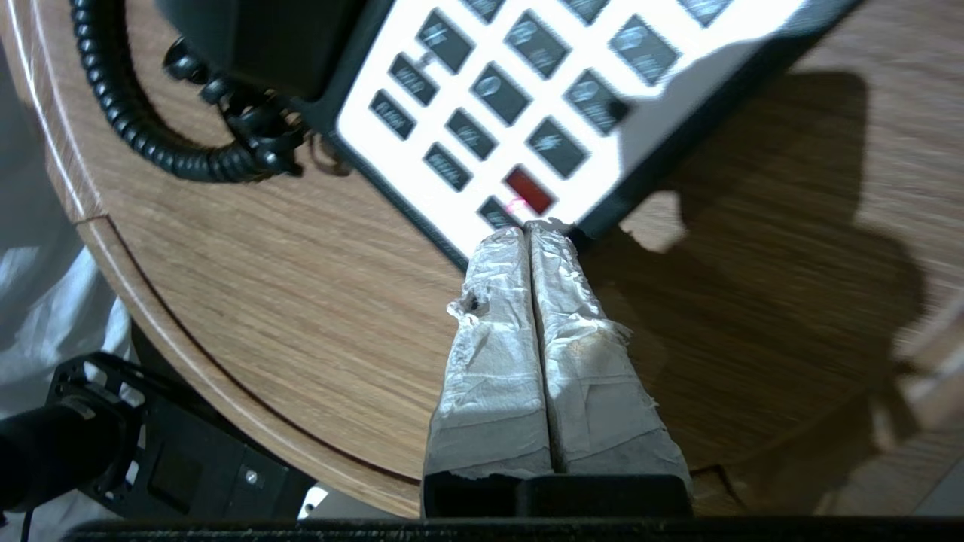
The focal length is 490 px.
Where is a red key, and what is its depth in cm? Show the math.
Location: (520, 181)
Opposite edges: (511, 172), (547, 207)
Size in the image = √((547 − 511)² + (207 − 172)²) = 50 px
Real size ≈ 1.3 cm
Depth = focal length × real size / size in the image = 490 × 1.3 / 50 = 12.7 cm
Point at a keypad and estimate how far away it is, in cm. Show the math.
Location: (641, 47)
Opposite edges: (620, 30), (666, 71)
Size in the image = √((666 − 620)² + (71 − 30)²) = 62 px
Real size ≈ 1.3 cm
Depth = focal length × real size / size in the image = 490 × 1.3 / 62 = 10.3 cm
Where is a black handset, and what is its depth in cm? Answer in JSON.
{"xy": [517, 110], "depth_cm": 12.1}
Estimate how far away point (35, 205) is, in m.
0.51
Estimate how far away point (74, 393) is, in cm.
46.8
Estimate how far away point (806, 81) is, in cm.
12.9
